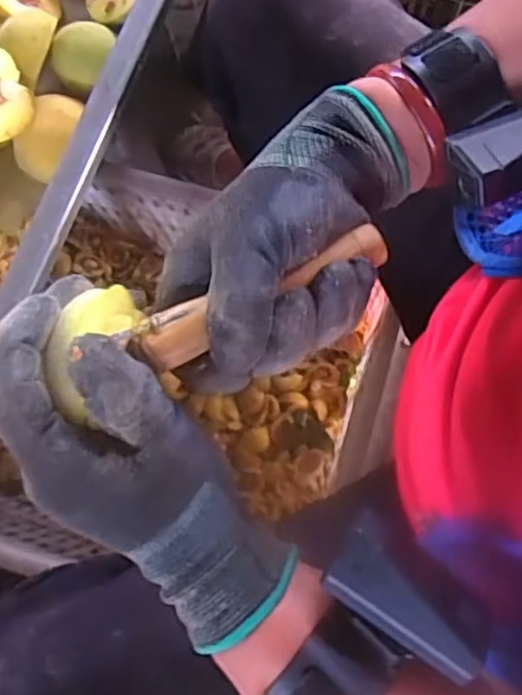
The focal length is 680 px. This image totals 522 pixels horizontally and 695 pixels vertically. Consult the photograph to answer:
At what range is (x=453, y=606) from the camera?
0.281 meters

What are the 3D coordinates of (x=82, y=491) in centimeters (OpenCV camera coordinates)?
(-6.4, 5.0, 26.5)

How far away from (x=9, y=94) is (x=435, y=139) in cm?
31.7

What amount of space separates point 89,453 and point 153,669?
175mm

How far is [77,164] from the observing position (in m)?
0.463

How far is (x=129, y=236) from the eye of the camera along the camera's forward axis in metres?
0.806

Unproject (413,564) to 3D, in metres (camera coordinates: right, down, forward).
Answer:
(0.062, 0.084, 0.287)

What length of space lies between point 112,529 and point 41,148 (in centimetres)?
33.0

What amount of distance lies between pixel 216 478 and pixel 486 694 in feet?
0.464

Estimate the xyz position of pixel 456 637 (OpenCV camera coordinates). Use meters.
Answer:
(0.076, 0.108, 0.277)

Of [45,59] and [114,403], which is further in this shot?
[45,59]

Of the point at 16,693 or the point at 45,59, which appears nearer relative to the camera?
the point at 16,693

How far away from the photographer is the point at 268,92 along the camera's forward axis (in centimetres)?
47.6

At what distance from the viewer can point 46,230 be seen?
458 millimetres

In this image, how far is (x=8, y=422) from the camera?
0.259m

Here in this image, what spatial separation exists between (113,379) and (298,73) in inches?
11.50

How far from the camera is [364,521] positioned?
28.9cm

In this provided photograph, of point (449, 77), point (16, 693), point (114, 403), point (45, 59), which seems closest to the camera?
point (114, 403)

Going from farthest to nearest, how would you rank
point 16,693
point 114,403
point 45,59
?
point 45,59, point 16,693, point 114,403

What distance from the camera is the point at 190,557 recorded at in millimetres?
290

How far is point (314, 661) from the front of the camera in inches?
11.31

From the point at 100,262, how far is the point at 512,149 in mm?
592

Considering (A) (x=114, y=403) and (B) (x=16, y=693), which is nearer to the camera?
(A) (x=114, y=403)
